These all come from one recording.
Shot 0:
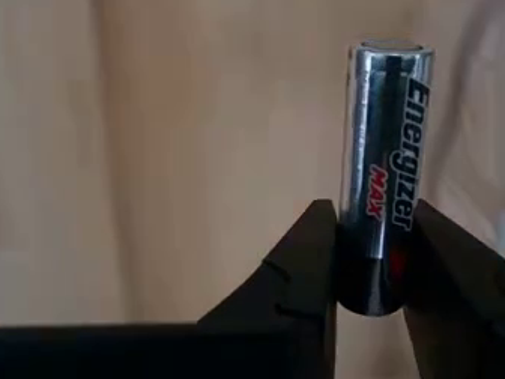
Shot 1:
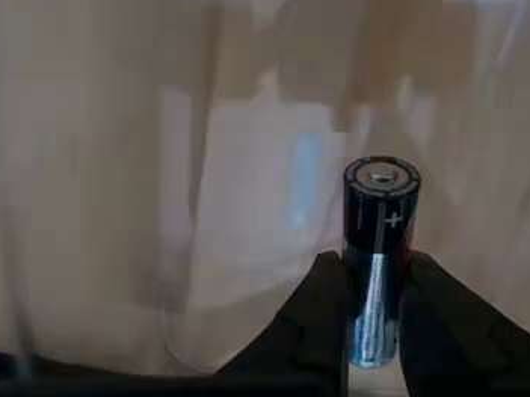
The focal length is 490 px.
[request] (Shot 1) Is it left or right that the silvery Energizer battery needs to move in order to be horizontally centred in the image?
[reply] left
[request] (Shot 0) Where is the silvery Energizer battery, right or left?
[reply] right
